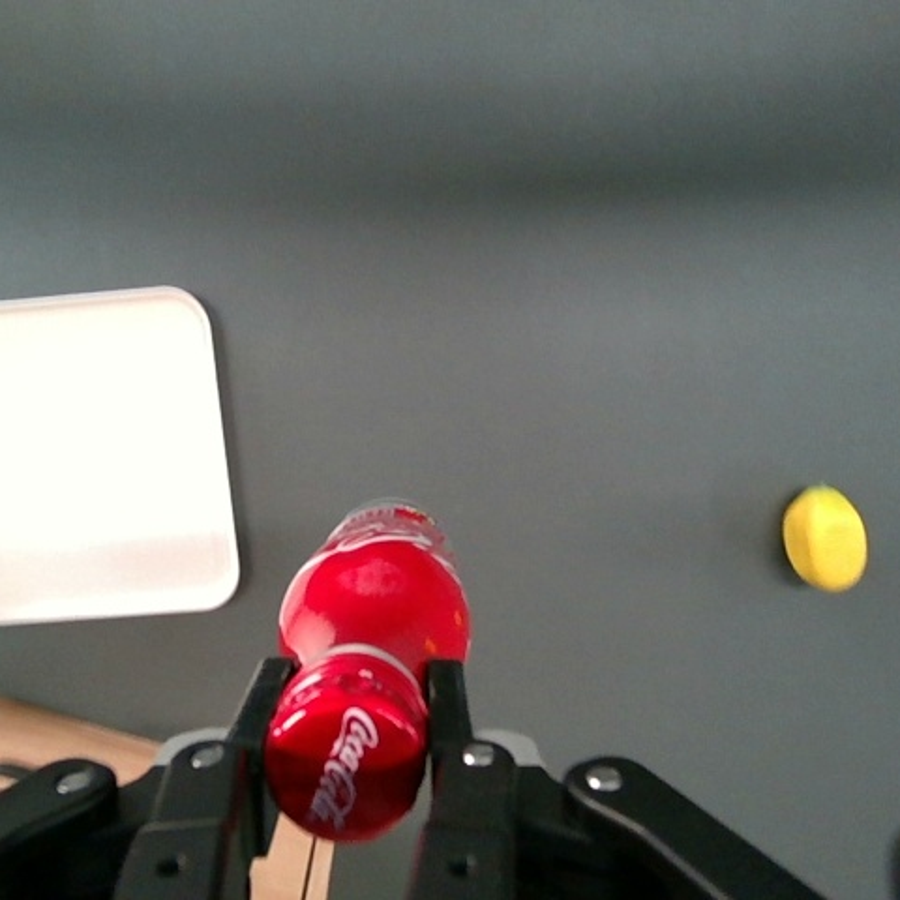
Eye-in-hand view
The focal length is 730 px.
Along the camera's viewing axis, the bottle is 16.2 centimeters out.
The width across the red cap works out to 2.7 centimeters.
